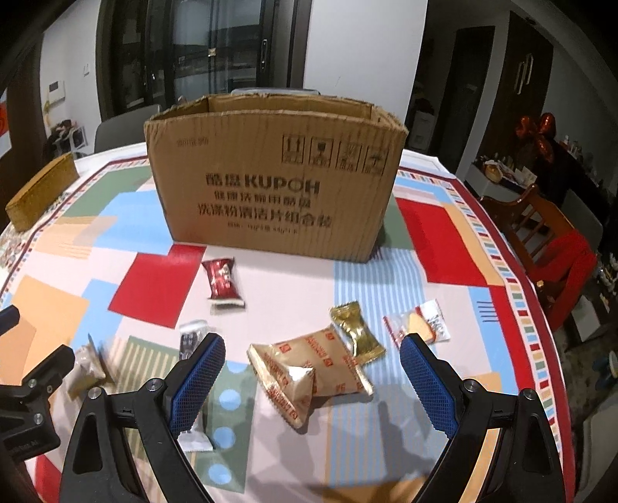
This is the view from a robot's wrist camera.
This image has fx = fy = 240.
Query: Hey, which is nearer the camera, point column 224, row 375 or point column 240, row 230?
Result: point column 224, row 375
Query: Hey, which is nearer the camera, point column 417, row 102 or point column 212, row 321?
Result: point column 212, row 321
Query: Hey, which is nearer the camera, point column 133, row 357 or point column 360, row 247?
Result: point column 133, row 357
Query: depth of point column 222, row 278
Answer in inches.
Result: 8.2
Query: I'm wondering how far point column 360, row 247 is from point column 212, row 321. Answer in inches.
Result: 6.3
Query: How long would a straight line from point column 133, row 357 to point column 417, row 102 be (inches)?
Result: 147.8
